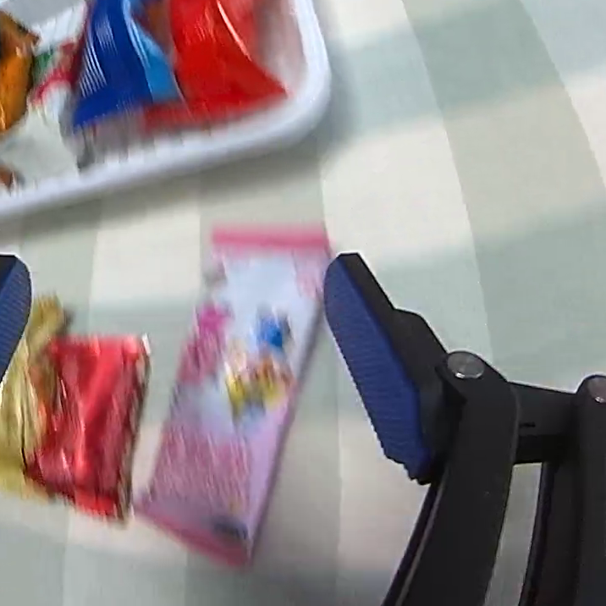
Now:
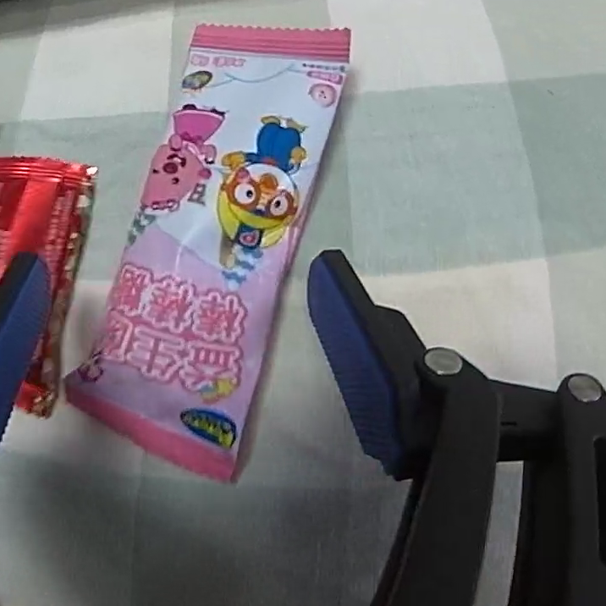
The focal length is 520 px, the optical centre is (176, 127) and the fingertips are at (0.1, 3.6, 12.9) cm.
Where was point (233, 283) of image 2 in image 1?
[242, 440]
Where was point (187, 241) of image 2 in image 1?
[210, 407]
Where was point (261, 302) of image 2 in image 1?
[265, 450]
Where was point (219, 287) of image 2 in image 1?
[233, 442]
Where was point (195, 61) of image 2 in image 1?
[213, 257]
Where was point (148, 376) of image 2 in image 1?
[188, 500]
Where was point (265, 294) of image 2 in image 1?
[268, 444]
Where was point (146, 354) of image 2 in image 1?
[186, 486]
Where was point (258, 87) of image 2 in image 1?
[258, 280]
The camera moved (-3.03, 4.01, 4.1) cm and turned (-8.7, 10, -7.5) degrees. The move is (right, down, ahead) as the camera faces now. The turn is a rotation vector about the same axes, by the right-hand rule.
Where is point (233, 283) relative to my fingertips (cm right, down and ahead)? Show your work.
Same point in image 1: (242, 440)
Lens distortion: large, but it mostly cancels out here
Without the rotation = (242, 440) rotated by (8.7, -10, 7.5) degrees = (116, 340)
Parallax in x = 116 − 233 = -117 px
Pixels from centre = 116 − 176 = -60 px
Depth = (focal length × move right − pixels from centre × move ahead) / parallax = (520 × (-3.03) − (-60) × 4.1) / (-117) = (-1575.6 − (-246)) / (-117) = -1329.6 / (-117) = 11.4 cm
Right of the camera = (x − centre x) × depth / focal length = (233 − 176) × 11.4 / 520 = 1.2 cm
Down from the camera = (y − centre y) × depth / focal length = (283 − 127) × 11.4 / 520 = 3.4 cm
From the fingertips = (right, down, depth) − fingertips = (1.2, 3.4, 11.4) − (0.1, 3.6, 12.9) = (1.1, -0.2, -1.5) cm
If I closed now, would that point be between the fingertips? yes
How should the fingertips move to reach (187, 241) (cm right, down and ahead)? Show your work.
Same point in image 1: (210, 407)
Lens distortion: large, but it mostly cancels out here
Without the rotation = (210, 407) rotated by (8.7, -10, 7.5) degrees = (90, 310)
Parallax in x = 90 − 187 = -97 px
Pixels from centre = 90 − 176 = -86 px
Depth = (focal length × move right − pixels from centre × move ahead) / parallax = (520 × (-3.03) − (-86) × 4.1) / (-97) = (-1575.6 − (-352.6)) / (-97) = -1223 / (-97) = 12.6 cm
Right of the camera = (x − centre x) × depth / focal length = (187 − 176) × 12.6 / 520 = 0.3 cm
Down from the camera = (y − centre y) × depth / focal length = (241 − 127) × 12.6 / 520 = 2.8 cm
From the fingertips = (right, down, depth) − fingertips = (0.3, 2.8, 12.6) − (0.1, 3.6, 12.9) = (0.2, -0.8, -0.3) cm
If I closed now, would that point be between the fingertips? yes
